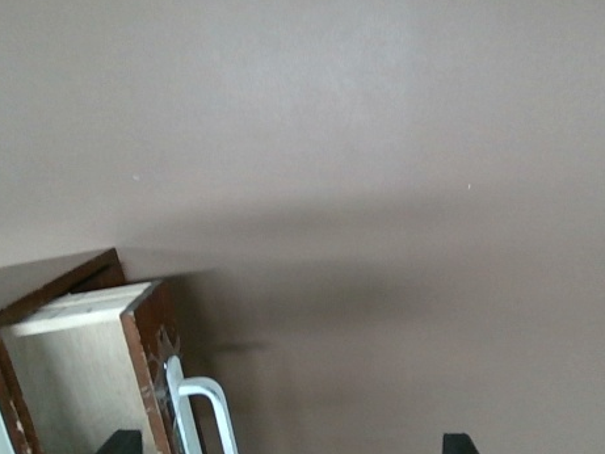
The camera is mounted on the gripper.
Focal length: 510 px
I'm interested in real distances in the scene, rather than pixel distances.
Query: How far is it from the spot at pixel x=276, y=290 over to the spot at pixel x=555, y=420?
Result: 35.0 centimetres
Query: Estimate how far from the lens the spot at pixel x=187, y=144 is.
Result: 51.0 centimetres
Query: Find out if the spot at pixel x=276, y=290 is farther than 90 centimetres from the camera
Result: No
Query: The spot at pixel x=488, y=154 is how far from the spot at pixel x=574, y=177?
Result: 9.1 centimetres
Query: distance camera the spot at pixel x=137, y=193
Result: 52.1 centimetres
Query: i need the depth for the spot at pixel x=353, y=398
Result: 55.5 centimetres
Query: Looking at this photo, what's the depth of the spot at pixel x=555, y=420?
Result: 55.2 centimetres
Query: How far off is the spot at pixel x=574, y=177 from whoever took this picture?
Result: 50.0 centimetres
